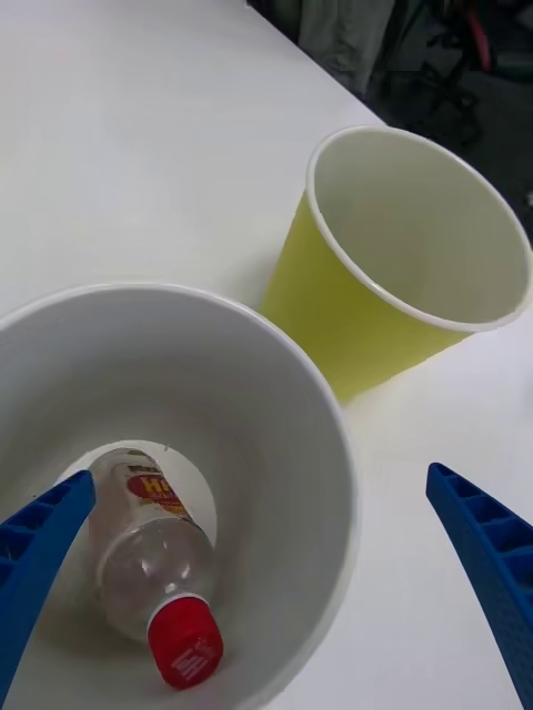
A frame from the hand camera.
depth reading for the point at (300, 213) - 0.342 metres
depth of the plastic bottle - 0.216 metres
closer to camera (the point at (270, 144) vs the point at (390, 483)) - the point at (390, 483)
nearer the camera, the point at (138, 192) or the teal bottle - not in this picture
